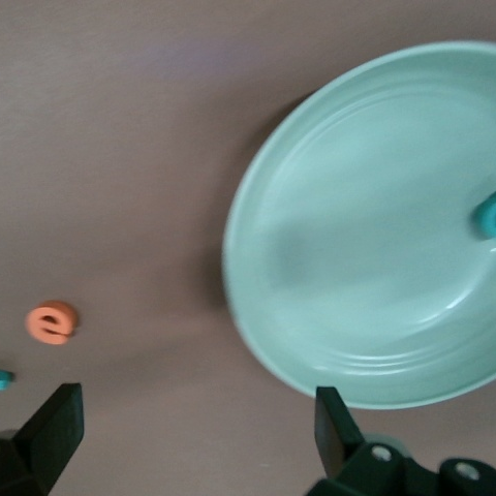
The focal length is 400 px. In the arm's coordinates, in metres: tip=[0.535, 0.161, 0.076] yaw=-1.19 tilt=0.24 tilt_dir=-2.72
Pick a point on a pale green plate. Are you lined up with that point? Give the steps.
Pale green plate: pixel (367, 286)
Going straight down, the gripper lands at: (207, 301)
Gap right in the image ≈ 0.094 m
Gap up in the image ≈ 0.011 m
Image right, in the arm's axes = (cos(yaw), sin(yaw)) = (cos(-1.19), sin(-1.19)) = (0.372, -0.928)
Image up, in the arm's axes = (-sin(yaw), cos(yaw)) = (0.928, 0.372)
Move = gap right × image right + gap up × image up = 0.094 × (0.372, -0.928) + 0.011 × (0.928, 0.372) = (0.045, -0.083) m
Goal = tip + move = (0.535, 0.161) + (0.045, -0.083) = (0.580, 0.078) m
Distance to move = √(0.045² + (-0.083)²) = 0.094 m
Lined up (within 0.02 m)? 0.094 ≥ 0.02, so no
